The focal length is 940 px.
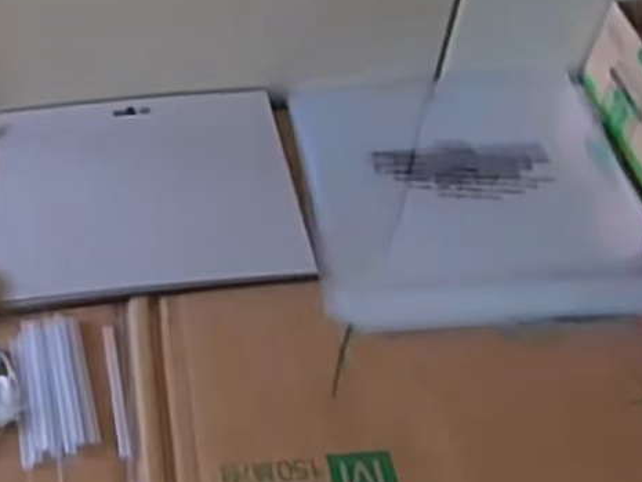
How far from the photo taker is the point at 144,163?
612mm

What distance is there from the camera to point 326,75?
719 mm

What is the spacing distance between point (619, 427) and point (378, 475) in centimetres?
12.9

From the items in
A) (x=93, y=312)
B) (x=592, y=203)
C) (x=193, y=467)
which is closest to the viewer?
(x=193, y=467)

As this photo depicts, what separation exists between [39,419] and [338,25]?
0.37 meters

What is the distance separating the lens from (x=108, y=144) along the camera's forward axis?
62.1 cm

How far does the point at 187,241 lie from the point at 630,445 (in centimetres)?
26.4

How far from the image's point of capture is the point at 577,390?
54.5cm

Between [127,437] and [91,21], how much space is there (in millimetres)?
352

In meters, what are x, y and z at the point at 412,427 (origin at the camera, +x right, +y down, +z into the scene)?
(0.045, 0.098, 0.520)

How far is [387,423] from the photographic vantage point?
20.45 inches

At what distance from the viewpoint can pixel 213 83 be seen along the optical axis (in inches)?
28.46

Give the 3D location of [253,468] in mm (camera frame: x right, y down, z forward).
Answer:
(-36, 116, 491)

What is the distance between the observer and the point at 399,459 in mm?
508

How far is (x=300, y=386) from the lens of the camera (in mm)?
528

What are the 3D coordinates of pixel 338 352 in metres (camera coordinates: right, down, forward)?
(0.008, 0.063, 0.545)

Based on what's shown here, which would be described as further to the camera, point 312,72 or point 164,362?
point 312,72

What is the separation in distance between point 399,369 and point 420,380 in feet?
0.04

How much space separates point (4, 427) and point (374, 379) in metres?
0.20

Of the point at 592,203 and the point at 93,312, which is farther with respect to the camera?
the point at 592,203

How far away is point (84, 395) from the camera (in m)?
0.50

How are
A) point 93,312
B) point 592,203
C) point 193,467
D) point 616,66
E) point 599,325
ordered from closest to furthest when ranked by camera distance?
point 193,467
point 93,312
point 599,325
point 616,66
point 592,203

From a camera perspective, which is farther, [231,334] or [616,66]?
[616,66]
